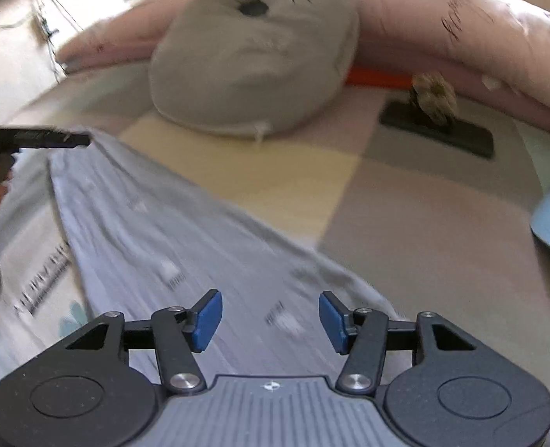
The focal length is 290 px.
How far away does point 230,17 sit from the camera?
1.140 ft

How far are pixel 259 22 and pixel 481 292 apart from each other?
0.396 metres

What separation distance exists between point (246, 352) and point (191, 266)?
8.7cm

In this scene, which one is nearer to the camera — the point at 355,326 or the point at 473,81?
the point at 355,326

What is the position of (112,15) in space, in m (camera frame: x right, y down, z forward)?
(-0.488, -0.634, 0.606)

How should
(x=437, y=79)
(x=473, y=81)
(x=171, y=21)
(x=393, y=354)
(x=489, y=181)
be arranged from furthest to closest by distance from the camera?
(x=171, y=21)
(x=473, y=81)
(x=437, y=79)
(x=489, y=181)
(x=393, y=354)

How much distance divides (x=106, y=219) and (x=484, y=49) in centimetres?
56.3

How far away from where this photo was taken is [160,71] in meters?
0.371

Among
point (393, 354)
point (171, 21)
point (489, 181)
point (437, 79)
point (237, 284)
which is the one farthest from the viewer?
point (171, 21)

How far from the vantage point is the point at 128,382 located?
0.049m

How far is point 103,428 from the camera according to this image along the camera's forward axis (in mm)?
34

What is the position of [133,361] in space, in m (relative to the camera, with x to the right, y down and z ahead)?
(-0.103, 0.100, 0.177)

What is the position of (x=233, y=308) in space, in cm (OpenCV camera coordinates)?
(-3.0, 6.2, 20.4)

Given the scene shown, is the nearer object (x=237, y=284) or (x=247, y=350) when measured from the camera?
(x=247, y=350)

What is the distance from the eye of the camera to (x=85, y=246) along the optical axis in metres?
0.253

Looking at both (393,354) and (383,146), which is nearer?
(393,354)

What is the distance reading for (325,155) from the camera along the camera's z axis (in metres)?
0.305

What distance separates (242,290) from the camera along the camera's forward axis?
0.697ft

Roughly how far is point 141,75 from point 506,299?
2.497 ft

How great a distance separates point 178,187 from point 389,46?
38.6cm

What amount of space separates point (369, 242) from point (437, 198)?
0.309 ft

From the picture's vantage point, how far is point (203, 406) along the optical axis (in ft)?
0.147

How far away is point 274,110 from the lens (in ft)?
1.027
